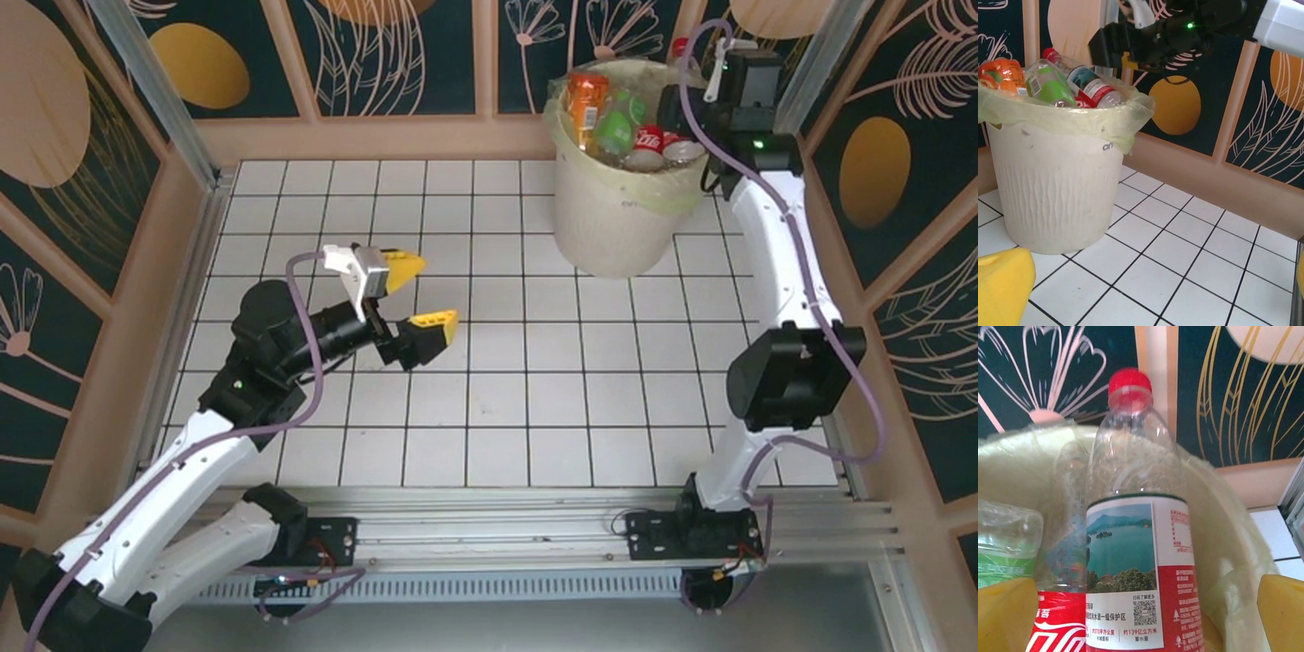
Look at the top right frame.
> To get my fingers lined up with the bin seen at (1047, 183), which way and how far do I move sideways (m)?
Left by 0.185 m.
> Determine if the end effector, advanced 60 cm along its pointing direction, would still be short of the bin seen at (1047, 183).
No.
